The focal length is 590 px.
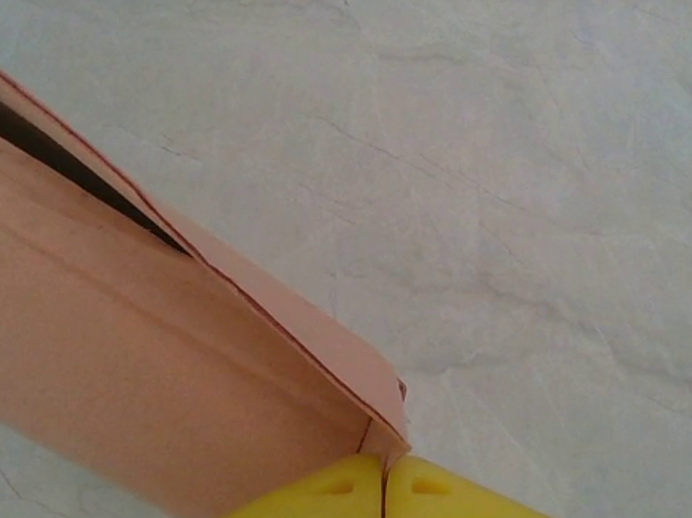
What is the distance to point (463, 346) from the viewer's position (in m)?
0.23

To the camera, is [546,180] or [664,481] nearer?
[664,481]

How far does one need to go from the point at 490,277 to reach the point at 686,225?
10.5 cm

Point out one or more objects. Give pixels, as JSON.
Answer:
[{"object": "paper box", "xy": [97, 356]}]

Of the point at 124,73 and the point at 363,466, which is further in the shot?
the point at 124,73

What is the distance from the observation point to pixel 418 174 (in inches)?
9.80

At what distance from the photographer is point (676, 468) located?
22.4 cm

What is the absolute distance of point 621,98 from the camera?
282 mm

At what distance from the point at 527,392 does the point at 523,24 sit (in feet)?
0.59

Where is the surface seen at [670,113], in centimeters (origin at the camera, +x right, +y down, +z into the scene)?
(16.2, -7.3, 28.4)

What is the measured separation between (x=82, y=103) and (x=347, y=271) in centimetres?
12.4

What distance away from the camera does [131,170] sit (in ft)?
0.75

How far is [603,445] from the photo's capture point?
0.22 meters

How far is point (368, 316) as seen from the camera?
0.737ft

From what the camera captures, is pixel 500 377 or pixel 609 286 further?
pixel 609 286

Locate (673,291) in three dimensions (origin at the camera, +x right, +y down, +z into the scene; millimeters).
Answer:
(145, 14, 251)

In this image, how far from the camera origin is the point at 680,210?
266 mm

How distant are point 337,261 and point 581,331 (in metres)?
0.10
